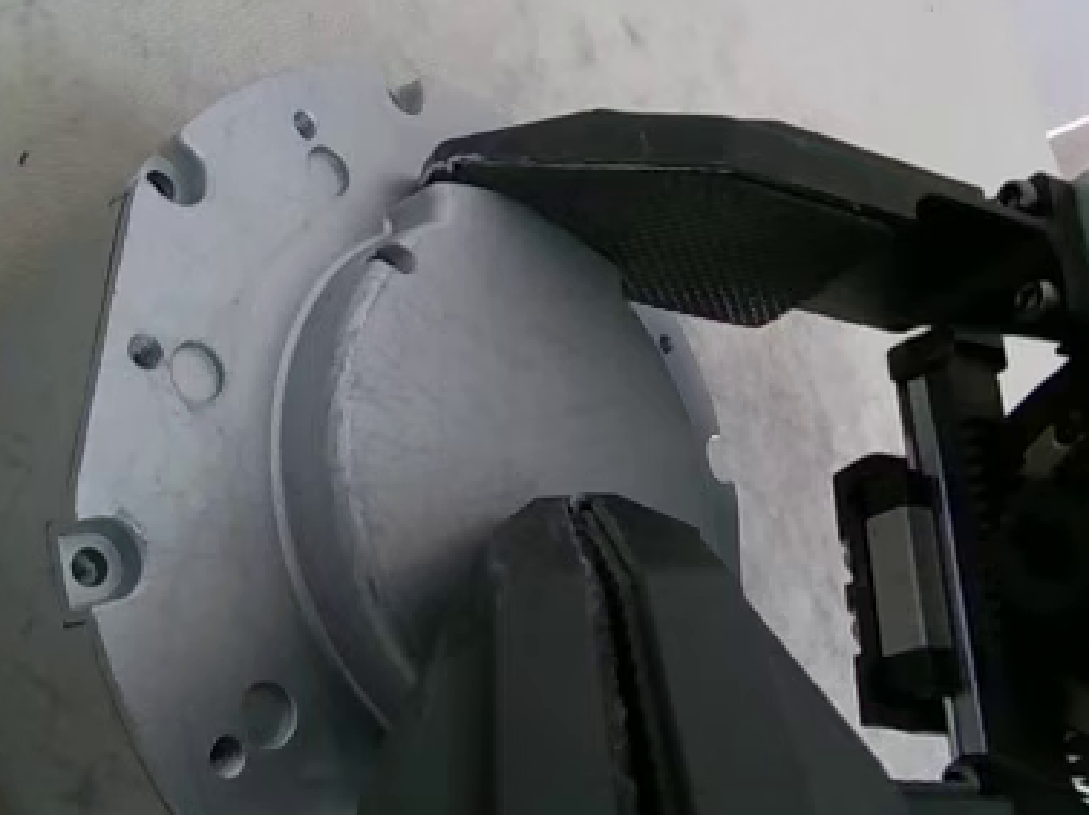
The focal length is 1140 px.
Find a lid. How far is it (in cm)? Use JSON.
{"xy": [203, 571], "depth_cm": 9.2}
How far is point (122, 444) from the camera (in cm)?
9.0
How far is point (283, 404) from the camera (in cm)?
10.8
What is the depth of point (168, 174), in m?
0.11
